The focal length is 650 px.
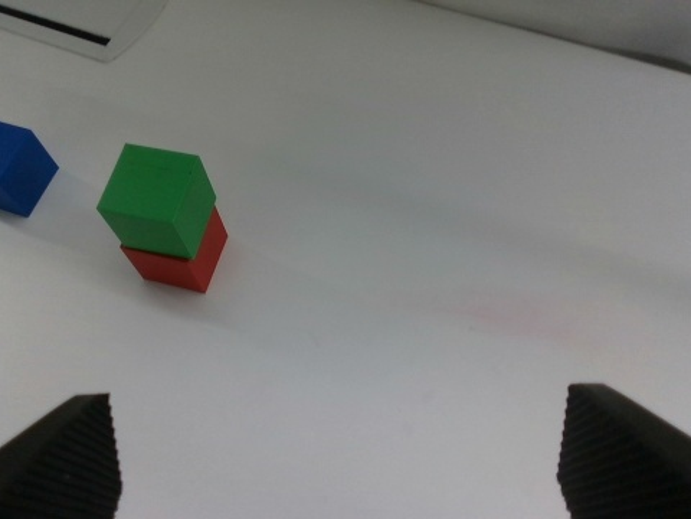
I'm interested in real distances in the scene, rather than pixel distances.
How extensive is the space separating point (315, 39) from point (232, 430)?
348 millimetres

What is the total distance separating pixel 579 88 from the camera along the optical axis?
1.775ft

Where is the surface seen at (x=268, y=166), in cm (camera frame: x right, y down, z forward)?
(-6.2, -7.4, 51.7)

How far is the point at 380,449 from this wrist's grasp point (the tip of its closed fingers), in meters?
0.304

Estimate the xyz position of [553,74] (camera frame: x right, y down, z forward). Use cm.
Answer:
(17.1, -15.2, 54.9)

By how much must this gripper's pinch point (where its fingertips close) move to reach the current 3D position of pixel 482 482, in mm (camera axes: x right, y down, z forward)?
(82, 102, 280)

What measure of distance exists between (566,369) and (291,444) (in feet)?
0.605

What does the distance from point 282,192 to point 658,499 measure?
17.03 inches

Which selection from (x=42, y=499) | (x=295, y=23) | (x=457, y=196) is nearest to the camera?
(x=42, y=499)

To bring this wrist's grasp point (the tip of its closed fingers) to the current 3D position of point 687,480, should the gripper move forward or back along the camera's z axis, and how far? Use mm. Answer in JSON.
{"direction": "back", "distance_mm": 34}

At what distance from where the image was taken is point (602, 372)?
430 millimetres

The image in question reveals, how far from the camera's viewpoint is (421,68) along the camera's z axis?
559 millimetres

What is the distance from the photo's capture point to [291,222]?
1.611ft

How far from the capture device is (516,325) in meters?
0.447

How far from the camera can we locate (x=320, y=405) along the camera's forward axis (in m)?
0.424

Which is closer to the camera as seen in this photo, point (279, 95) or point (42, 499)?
point (42, 499)

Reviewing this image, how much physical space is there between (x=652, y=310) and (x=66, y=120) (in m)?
0.474

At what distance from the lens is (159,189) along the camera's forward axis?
0.395 metres

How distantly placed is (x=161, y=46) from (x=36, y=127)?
0.427ft

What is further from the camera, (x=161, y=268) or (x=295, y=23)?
(x=295, y=23)

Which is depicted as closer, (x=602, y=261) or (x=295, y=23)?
(x=602, y=261)

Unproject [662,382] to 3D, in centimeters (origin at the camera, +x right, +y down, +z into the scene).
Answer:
(20.1, 7.8, 42.6)

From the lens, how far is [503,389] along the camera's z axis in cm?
42.6

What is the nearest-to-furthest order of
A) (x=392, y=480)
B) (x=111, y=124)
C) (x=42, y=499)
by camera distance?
(x=42, y=499) < (x=392, y=480) < (x=111, y=124)

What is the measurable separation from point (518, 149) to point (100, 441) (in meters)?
0.460

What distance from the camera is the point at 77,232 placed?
0.490 meters

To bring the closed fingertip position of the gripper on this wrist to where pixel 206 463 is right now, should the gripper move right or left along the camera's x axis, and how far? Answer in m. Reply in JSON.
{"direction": "left", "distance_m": 0.089}
